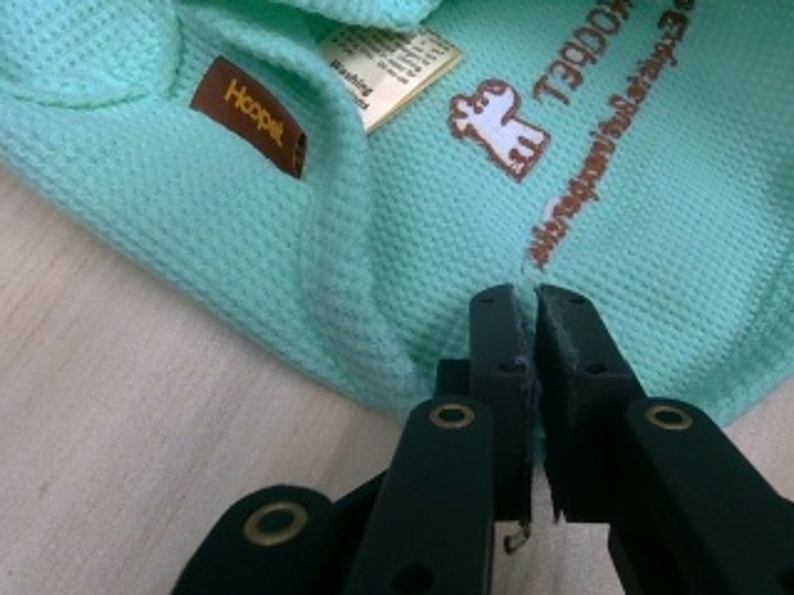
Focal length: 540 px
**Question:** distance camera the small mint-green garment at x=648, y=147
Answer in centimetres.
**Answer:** 12.1

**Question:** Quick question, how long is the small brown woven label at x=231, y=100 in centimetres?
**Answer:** 2.3

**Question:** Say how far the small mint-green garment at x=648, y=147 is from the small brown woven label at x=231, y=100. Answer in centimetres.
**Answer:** 8.7

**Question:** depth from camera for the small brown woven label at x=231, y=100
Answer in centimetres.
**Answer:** 9.9

